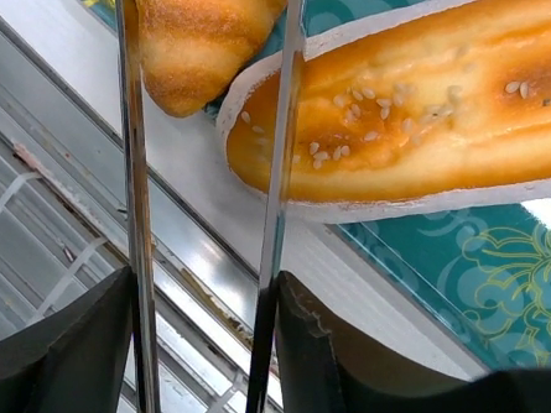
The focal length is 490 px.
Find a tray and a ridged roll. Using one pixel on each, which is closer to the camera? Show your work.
Tray: pixel (521, 283), depth ≈ 19.9 cm
Ridged roll: pixel (199, 12), depth ≈ 16.5 cm
Comparison: 16.5 < 19.9
Answer: ridged roll
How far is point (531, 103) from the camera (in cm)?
14.5
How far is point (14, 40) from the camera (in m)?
0.236
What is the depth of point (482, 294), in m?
0.203
